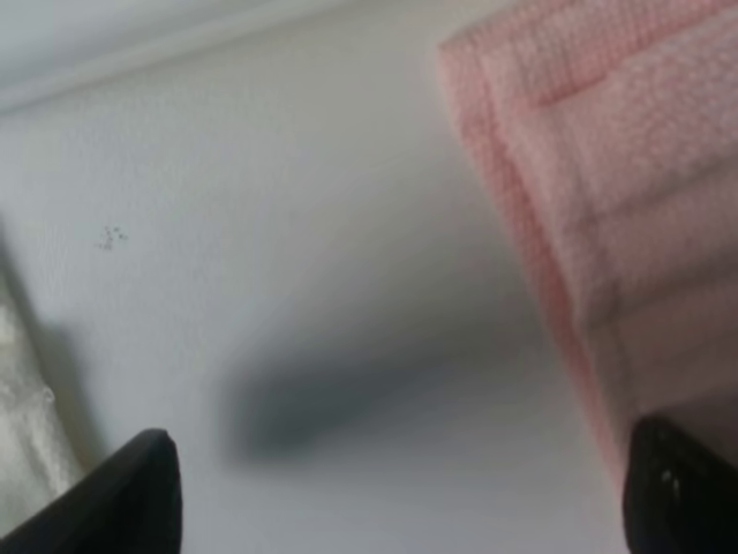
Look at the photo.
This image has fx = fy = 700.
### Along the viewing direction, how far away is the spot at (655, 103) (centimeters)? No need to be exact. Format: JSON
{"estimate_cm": 10}

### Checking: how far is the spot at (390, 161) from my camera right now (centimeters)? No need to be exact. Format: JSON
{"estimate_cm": 11}

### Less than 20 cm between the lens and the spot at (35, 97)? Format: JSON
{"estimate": true}

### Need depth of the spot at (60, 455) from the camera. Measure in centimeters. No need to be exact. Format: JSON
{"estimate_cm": 13}

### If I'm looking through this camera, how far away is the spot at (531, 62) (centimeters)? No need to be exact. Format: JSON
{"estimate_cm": 11}

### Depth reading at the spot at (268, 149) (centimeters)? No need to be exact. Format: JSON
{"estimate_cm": 11}

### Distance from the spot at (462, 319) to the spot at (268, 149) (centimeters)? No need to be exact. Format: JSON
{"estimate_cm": 4}

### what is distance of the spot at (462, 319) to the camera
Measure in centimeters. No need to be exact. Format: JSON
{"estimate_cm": 12}

